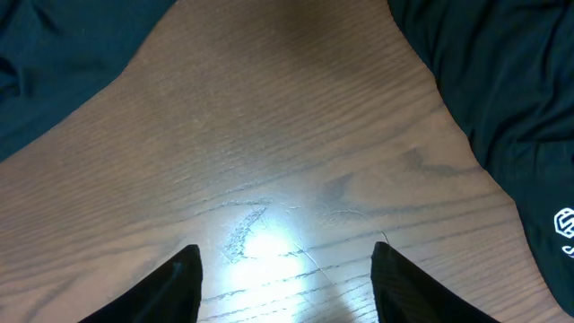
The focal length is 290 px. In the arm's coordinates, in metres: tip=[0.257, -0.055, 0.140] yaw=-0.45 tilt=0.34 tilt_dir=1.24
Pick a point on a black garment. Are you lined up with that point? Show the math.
Black garment: pixel (493, 45)
Going straight down, the gripper lands at: (292, 184)
Error right in the image ≈ 0.152 m
Error up in the image ≈ 0.110 m
Image right, in the arm's axes = (cos(yaw), sin(yaw)) = (cos(-0.45), sin(-0.45)) = (0.900, -0.435)
Image up, in the arm's axes = (-sin(yaw), cos(yaw)) = (0.435, 0.900)
Move = error right · image right + error up · image up = 0.152 · (0.900, -0.435) + 0.110 · (0.435, 0.900) = (0.185, 0.033) m
Goal = tip + move = (0.257, -0.055) + (0.185, 0.033) = (0.442, -0.022) m
Distance to move = √(0.185² + 0.033²) = 0.188 m
Lined up (within 0.02 m)? 0.188 ≥ 0.02, so no
